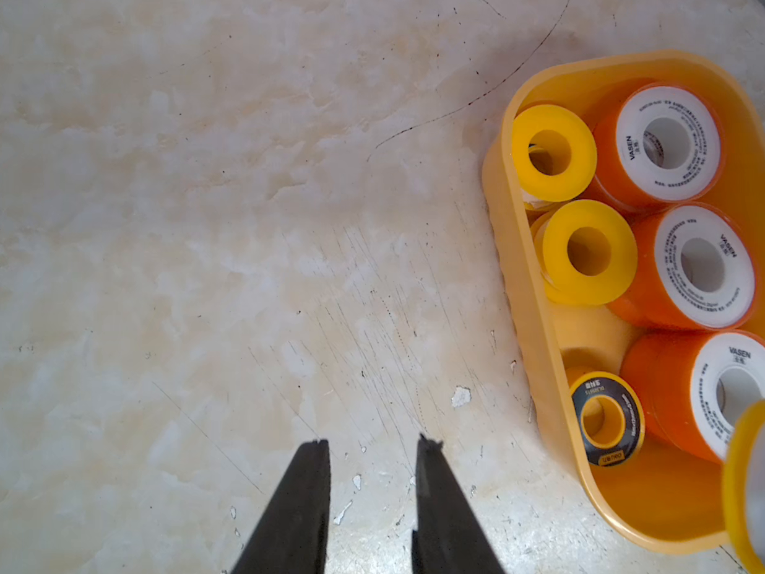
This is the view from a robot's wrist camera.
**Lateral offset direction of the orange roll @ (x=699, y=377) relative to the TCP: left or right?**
right

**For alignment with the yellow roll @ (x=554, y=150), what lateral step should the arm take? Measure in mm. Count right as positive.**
121

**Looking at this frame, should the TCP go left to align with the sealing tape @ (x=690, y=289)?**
No.

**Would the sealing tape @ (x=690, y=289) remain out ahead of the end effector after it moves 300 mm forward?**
No.

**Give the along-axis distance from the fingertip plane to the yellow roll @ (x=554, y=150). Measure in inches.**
7.6

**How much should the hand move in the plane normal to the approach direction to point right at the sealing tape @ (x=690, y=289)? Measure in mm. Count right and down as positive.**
[183, 43]

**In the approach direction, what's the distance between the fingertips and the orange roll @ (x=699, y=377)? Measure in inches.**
4.2

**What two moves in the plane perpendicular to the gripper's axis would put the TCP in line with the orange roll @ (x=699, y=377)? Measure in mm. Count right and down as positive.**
[183, 79]

